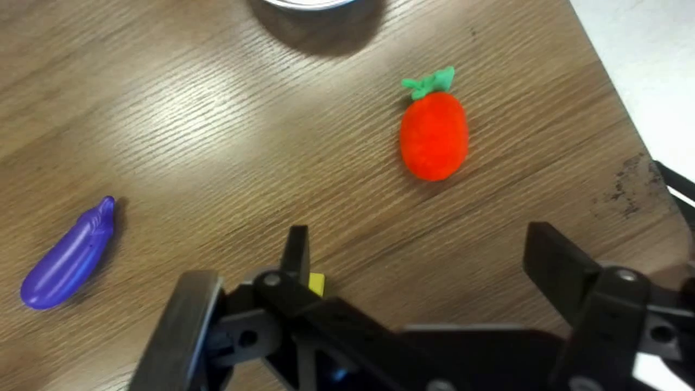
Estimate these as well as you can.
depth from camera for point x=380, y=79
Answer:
~282 millimetres
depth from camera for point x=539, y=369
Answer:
~85 millimetres
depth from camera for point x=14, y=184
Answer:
~289 millimetres
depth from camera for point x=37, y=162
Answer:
~288 millimetres
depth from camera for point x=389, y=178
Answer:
~288 millimetres
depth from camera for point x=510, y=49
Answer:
~280 millimetres
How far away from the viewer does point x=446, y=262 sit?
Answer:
~293 millimetres
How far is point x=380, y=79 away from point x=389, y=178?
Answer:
~71 millimetres
